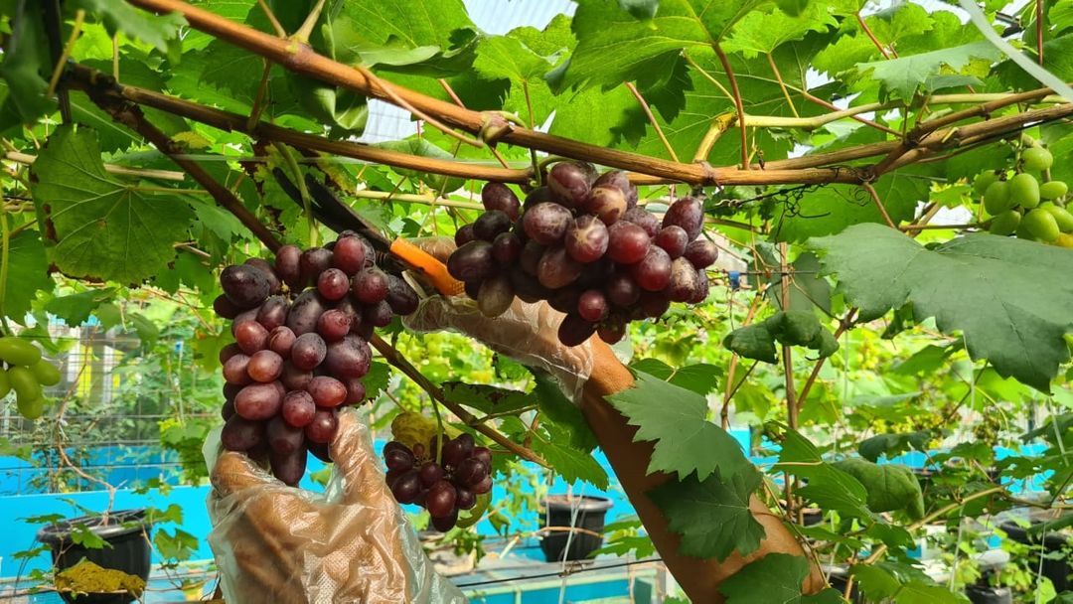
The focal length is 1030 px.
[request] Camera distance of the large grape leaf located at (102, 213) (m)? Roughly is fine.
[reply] 0.69
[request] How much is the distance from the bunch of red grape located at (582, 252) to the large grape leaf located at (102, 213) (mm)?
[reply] 361
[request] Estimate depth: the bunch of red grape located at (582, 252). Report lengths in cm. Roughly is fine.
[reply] 52
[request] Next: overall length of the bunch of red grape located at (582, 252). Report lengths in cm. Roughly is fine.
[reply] 13
